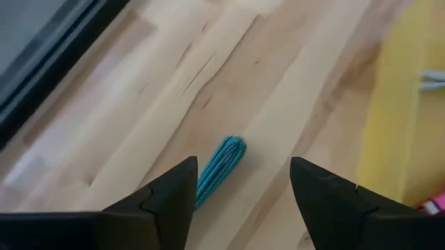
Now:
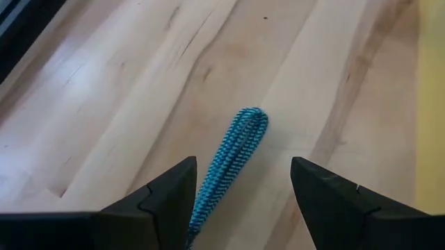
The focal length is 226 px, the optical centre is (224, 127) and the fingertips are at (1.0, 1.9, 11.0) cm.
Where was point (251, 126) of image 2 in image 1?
[232, 151]
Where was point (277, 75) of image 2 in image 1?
[260, 110]
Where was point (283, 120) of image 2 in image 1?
[260, 145]
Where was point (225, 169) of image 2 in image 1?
[210, 180]
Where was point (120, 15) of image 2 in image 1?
[142, 49]
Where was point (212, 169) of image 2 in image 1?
[201, 178]
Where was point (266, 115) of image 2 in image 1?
[244, 144]
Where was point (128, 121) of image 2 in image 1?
[143, 133]
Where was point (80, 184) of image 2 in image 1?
[103, 177]
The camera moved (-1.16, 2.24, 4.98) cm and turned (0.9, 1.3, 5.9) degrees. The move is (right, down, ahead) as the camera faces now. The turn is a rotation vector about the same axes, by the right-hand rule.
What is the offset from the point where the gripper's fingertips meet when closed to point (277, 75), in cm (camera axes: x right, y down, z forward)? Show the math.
Match in image 1: (260, 110)
Lens distortion: small
With the camera's turn undone = (260, 110) rotated by (-0.9, -1.3, -5.9) degrees = (253, 110)
Disparity in y = 110 - 75 = 35 px
Pixels from centre = 110 - 127 = -17 px
Depth = (focal length · move down - pixels from centre · move ahead) / disparity = (226 · 2.24 - (-17) · 4.98) / 35 = (506.24 - (-84.66)) / 35 = 590.9 / 35 = 16.9 cm
Right of the camera = (x - centre x) · depth / focal length = (277 - 224) · 16.9 / 226 = 4.0 cm
Down from the camera = (y - centre y) · depth / focal length = (75 - 127) · 16.9 / 226 = -3.9 cm
Offset = (right, down, depth) - fingertips = (4.0, -3.9, 16.9) - (1.0, 1.9, 11.0) = (3.0, -5.8, 5.9) cm
Would the fingertips close on that exact spot? no
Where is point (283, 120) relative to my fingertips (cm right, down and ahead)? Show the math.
Match in image 1: (260, 145)
Lens distortion: small
With the camera's turn undone = (260, 145) rotated by (-0.9, -1.3, -5.9) degrees = (257, 145)
Disparity in x = 257 - 283 = -26 px
Pixels from centre = 257 - 224 = 33 px
Depth = (focal length · move right - pixels from centre · move ahead) / disparity = (226 · (-1.16) - 33 · 4.98) / (-26) = (-262.16 - 164.34) / (-26) = -426.5 / (-26) = 16.4 cm
Right of the camera = (x - centre x) · depth / focal length = (283 - 224) · 16.4 / 226 = 4.3 cm
Down from the camera = (y - centre y) · depth / focal length = (120 - 127) · 16.4 / 226 = -0.5 cm
Offset = (right, down, depth) - fingertips = (4.3, -0.5, 16.4) - (1.0, 1.9, 11.0) = (3.3, -2.4, 5.4) cm
Would the fingertips close on that exact spot? no
